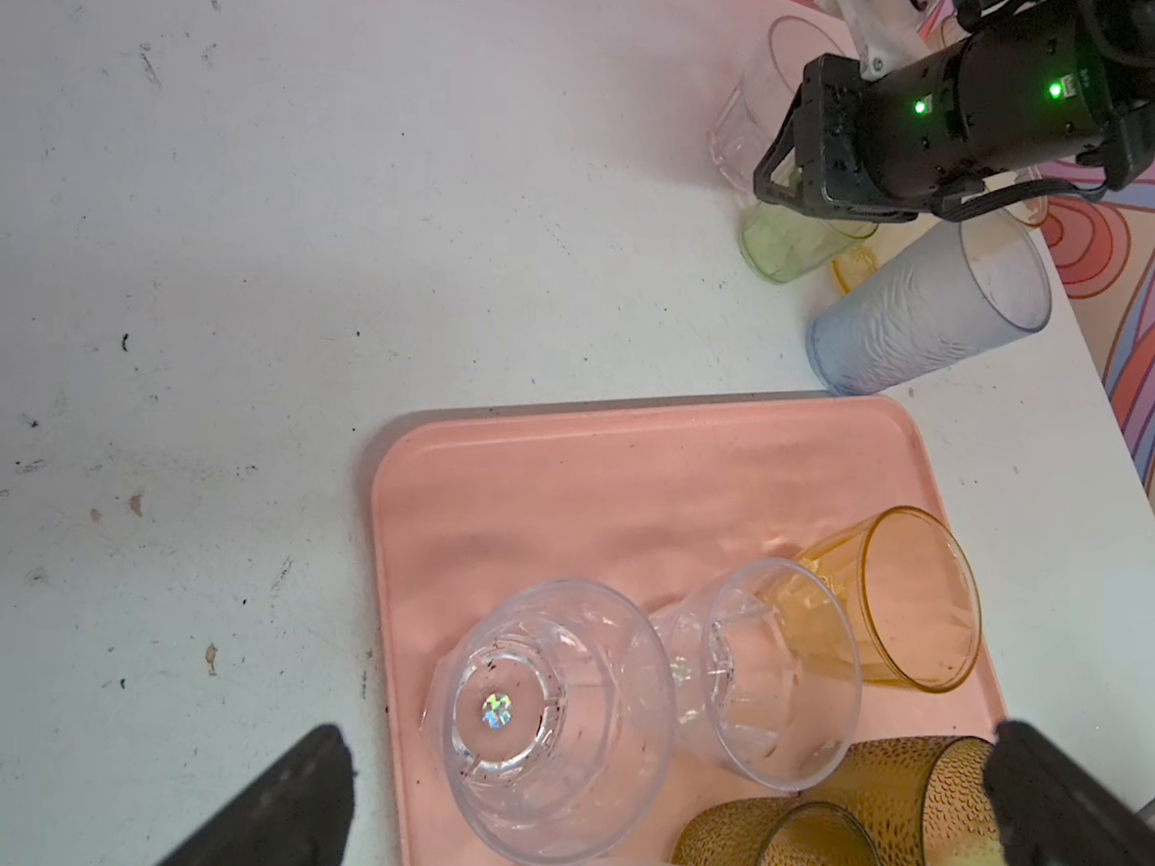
Question: Which way, right or left, should the ribbed blue-grey plastic tumbler be pushed, as seen from the camera, to bring it to the middle of the picture? Return JSON.
Answer: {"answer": "left"}

Question: For a narrow frame that holds only half the photo, left or right, which half should go in so the ribbed blue-grey plastic tumbler is included? Return JSON.
Answer: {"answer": "right"}

